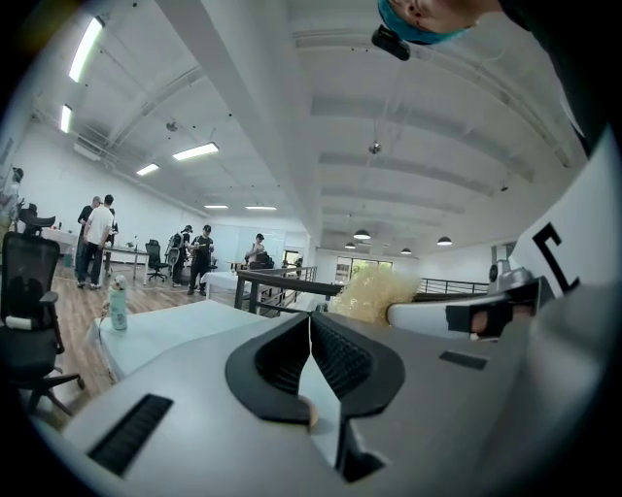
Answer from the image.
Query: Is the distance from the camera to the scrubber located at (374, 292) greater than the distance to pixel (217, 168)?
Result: nope
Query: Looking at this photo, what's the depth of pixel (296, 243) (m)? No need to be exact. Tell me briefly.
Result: 5.4 m from the camera.
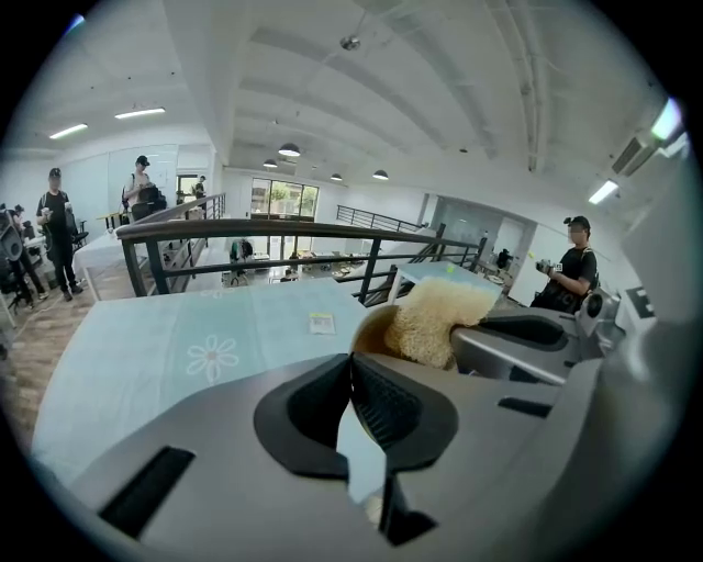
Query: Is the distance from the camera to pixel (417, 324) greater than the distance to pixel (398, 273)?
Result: nope
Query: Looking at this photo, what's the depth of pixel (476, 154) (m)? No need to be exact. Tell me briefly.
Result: 3.3 m from the camera.
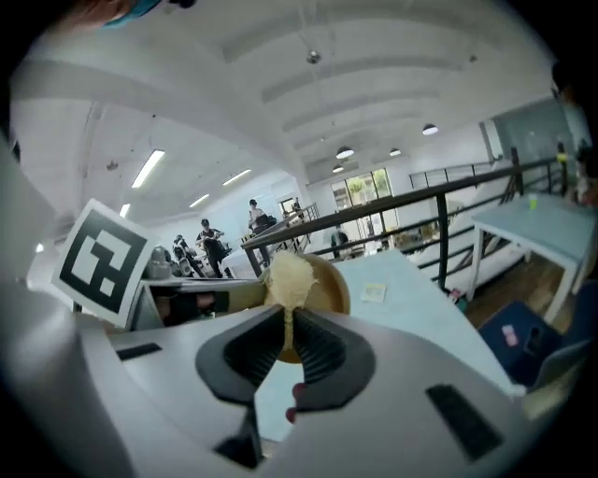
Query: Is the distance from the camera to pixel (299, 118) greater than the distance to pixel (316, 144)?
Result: nope
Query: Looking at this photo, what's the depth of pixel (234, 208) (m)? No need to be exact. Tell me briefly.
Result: 5.3 m from the camera.
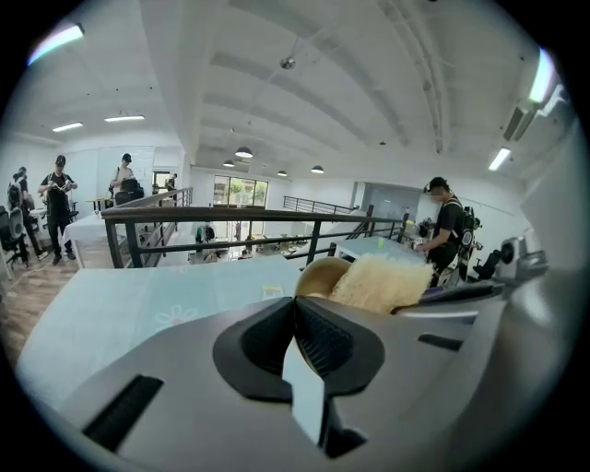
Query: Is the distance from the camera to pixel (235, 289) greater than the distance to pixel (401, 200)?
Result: nope
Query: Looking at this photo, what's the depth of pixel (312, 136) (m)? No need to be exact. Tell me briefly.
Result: 4.5 m from the camera.
